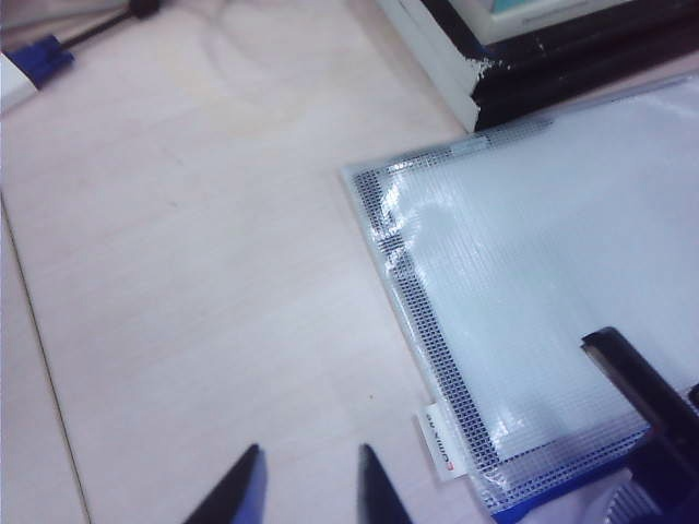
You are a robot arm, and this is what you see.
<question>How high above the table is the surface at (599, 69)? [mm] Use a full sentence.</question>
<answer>Measured up from the table, the surface at (599, 69) is at 19 mm.</answer>
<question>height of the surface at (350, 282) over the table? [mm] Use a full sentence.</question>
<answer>The surface at (350, 282) is 0 mm above the table.</answer>
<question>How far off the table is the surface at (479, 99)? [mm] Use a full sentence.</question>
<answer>The surface at (479, 99) is 27 mm above the table.</answer>
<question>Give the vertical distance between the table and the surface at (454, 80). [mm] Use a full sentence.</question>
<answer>The surface at (454, 80) is 23 mm above the table.</answer>
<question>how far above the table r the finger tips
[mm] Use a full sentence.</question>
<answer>To bring its tips level with the table, the hand must descend 195 mm.</answer>
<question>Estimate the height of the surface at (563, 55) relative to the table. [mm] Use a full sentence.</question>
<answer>Measured up from the table, the surface at (563, 55) is at 37 mm.</answer>
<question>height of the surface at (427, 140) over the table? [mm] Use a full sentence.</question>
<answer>The surface at (427, 140) is 0 mm above the table.</answer>
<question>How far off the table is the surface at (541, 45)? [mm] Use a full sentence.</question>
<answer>Relative to the table, the height of the surface at (541, 45) is 46 mm.</answer>
